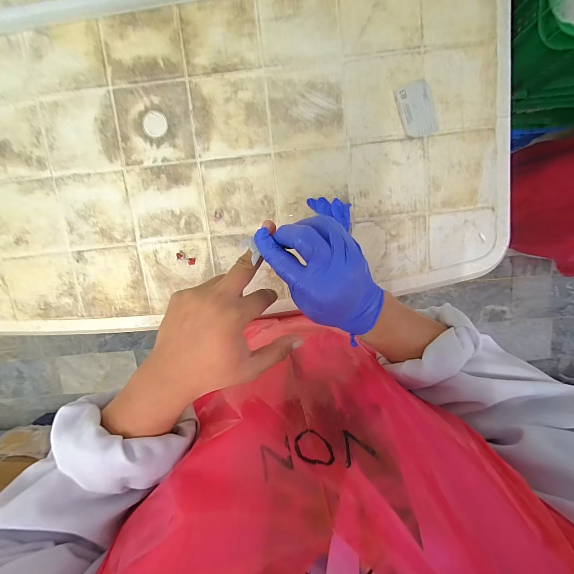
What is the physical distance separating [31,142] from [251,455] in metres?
0.837

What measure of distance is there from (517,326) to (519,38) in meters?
1.200

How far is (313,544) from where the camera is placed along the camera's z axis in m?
0.177

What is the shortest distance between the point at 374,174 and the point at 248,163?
28.7cm

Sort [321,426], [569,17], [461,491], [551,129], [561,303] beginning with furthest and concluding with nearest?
[561,303] → [551,129] → [569,17] → [321,426] → [461,491]

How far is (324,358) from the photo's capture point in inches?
13.58

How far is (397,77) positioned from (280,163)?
0.996 ft

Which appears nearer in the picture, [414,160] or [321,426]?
[321,426]

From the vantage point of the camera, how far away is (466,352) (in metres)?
0.292

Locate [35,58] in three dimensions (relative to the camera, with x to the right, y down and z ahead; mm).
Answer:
(-547, -498, 634)

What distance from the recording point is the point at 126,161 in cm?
66.0

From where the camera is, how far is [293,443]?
8.55 inches

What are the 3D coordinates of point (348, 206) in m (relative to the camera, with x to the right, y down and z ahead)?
(0.141, -0.184, 0.665)

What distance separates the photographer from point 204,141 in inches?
25.72

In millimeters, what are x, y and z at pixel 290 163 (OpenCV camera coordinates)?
(9, -278, 655)

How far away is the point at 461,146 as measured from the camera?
2.097ft

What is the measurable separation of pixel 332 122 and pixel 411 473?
25.93 inches

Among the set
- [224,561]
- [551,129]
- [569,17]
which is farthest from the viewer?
[551,129]

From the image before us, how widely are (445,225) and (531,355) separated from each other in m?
1.168

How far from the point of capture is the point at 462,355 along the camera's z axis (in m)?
0.289

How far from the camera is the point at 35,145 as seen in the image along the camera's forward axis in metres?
0.659

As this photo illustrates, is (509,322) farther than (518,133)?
Yes

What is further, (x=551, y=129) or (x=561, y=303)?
(x=561, y=303)
